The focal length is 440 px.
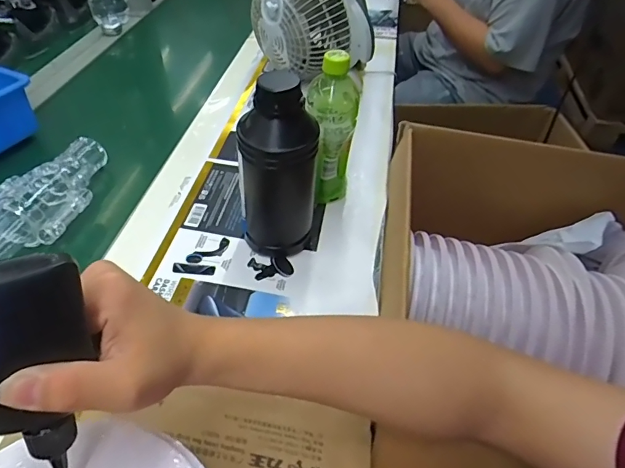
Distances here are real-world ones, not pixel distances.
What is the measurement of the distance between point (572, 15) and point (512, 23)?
0.14 m

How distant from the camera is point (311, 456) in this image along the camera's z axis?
0.40 meters

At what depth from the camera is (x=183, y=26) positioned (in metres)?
1.55

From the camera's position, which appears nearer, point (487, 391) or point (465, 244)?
point (487, 391)

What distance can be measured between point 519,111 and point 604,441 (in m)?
0.89

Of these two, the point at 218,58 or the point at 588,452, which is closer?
the point at 588,452

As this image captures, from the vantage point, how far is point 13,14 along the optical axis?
88.0 cm

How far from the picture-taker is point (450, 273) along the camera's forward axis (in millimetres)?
560

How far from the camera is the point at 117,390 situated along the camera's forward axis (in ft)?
0.76

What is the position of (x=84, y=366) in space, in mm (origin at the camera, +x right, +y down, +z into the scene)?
(-119, 69, 223)

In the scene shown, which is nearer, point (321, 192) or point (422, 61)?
point (321, 192)

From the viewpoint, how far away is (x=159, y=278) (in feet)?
1.68

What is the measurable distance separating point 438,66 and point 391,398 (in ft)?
3.42

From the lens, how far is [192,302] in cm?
48.9

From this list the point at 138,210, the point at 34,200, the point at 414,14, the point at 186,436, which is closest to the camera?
the point at 186,436

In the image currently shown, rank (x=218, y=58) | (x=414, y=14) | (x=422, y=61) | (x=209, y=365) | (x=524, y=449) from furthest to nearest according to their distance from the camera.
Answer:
(x=218, y=58) > (x=414, y=14) > (x=422, y=61) > (x=524, y=449) > (x=209, y=365)

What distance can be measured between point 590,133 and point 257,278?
2.16 meters

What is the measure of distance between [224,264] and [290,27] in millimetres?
423

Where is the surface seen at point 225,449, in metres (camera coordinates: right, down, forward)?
(-0.079, 0.189, 0.394)

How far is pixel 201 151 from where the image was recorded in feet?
2.23

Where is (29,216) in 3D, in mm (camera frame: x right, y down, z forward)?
(-348, -22, 507)

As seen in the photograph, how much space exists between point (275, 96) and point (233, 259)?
219mm

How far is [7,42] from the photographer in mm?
841
